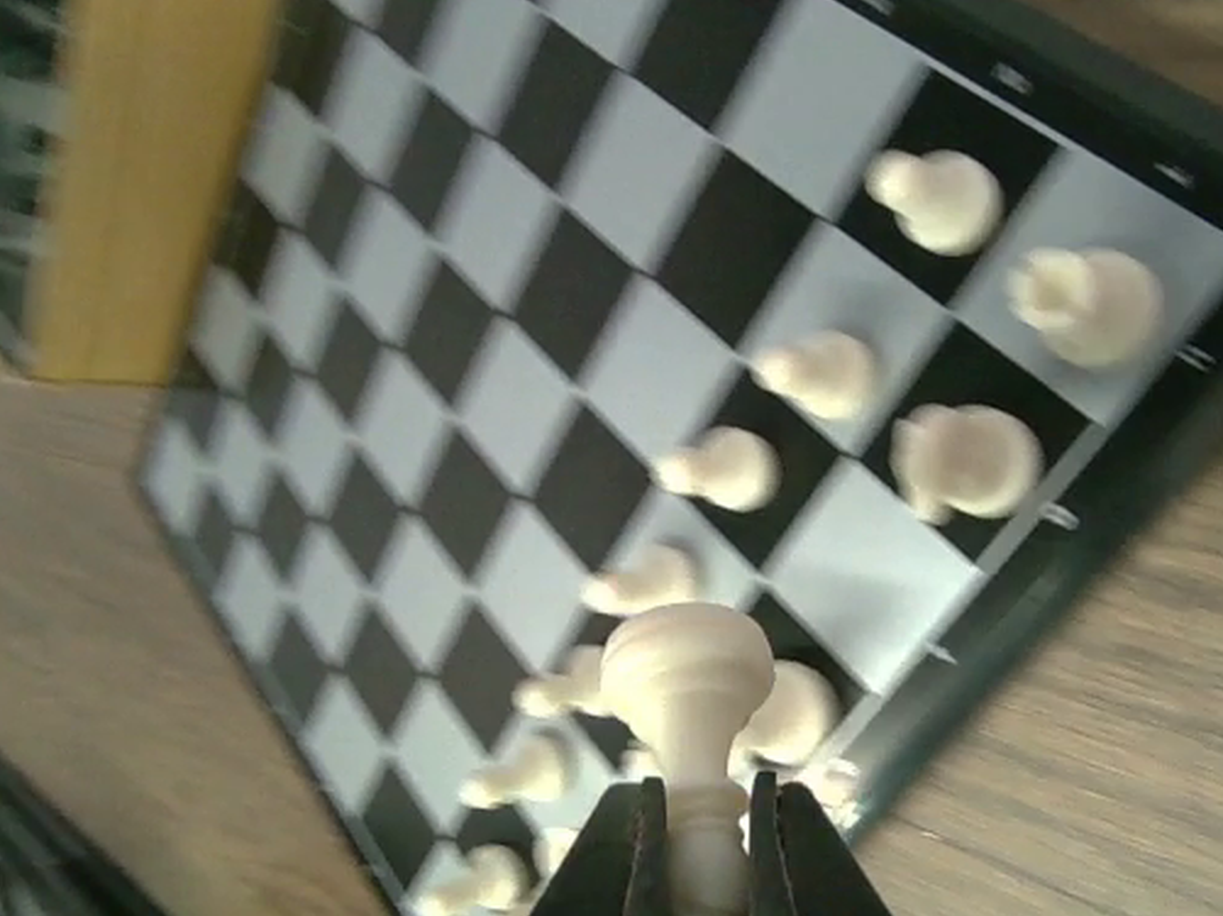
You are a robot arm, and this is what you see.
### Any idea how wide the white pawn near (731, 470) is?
0.015 metres

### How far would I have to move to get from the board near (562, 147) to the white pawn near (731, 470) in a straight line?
0.091 metres

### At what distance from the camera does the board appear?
0.218 metres

